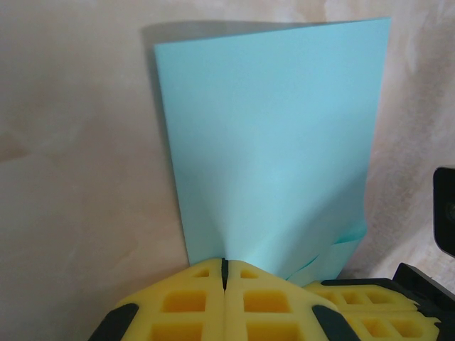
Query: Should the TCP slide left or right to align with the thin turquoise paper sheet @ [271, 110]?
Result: Right.
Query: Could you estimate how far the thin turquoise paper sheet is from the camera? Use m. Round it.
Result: Around 0.08 m.
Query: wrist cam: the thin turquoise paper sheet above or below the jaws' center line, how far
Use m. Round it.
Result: Up: 0.05 m.
